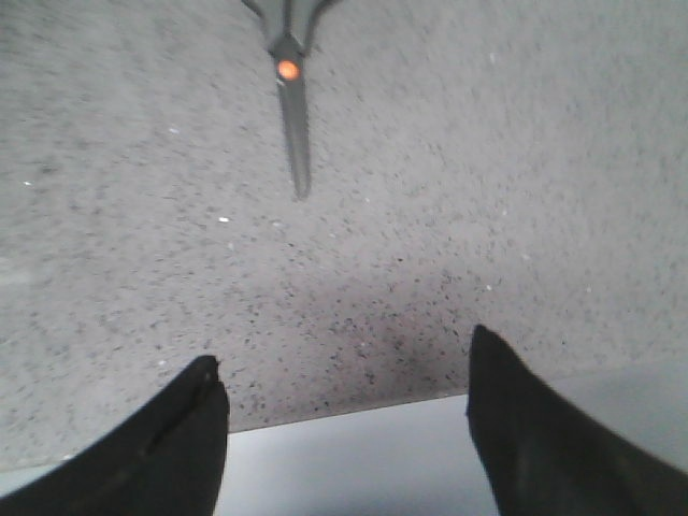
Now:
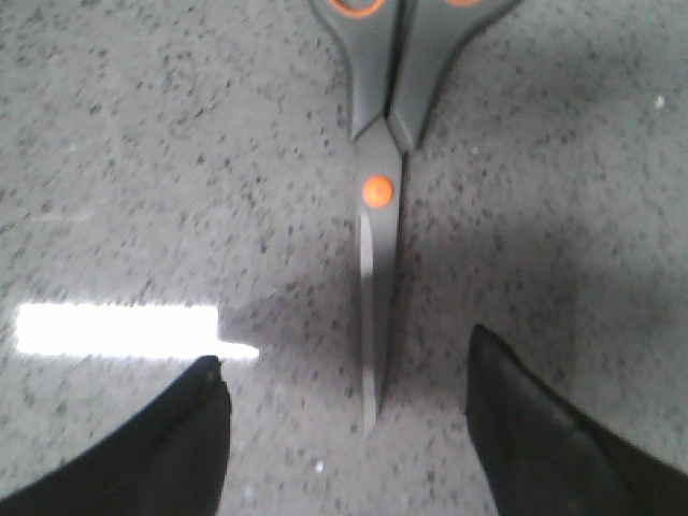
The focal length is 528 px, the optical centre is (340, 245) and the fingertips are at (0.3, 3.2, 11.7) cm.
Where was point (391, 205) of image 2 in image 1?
[298, 79]
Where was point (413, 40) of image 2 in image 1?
out of view
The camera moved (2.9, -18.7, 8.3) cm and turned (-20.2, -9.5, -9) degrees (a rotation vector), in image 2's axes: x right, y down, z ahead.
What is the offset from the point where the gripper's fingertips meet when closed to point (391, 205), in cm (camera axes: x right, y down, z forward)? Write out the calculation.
In image 1: (298, 79)
Lens distortion: small
With the camera's turn undone = (298, 79) rotated by (20.2, 9.5, 9) degrees = (436, -162)
Parallax in y = -162 − 205 = -367 px
Pixels from centre = -162 − 245 = -407 px
Depth = (focal length × move down − pixels from centre × move ahead) ÷ parallax = (528 × (-18.7) − (-407) × 8.3) ÷ (-367) = (-9873.6 − (-3378.1)) ÷ (-367) = -6495.5 ÷ (-367) = 17.7 cm
Right of the camera = (x − centre x) × depth ÷ focal length = (391 − 340) × 17.7 ÷ 528 = 1.7 cm
Down from the camera = (y − centre y) × depth ÷ focal length = (205 − 245) × 17.7 ÷ 528 = -1.3 cm
Offset = (right, down, depth) − fingertips = (1.7, -1.3, 17.7) − (0.3, 3.2, 11.7) = (1.4, -4.5, 6.0) cm
Between the fingers? no
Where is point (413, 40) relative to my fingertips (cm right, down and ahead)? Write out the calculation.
In image 1: out of view, so can't triangulate
Depth ≈ 17.2 cm
Right of the camera = (x − centre x) × depth ÷ focal length = (413 − 340) × 17.2 ÷ 528 = 2.4 cm
Down from the camera = (y − centre y) × depth ÷ focal length = (40 − 245) × 17.2 ÷ 528 = -6.7 cm
Offset = (right, down, depth) − fingertips = (2.4, -6.7, 17.2) − (0.3, 3.2, 11.7) = (2.1, -9.9, 5.5) cm
Between the fingers? no
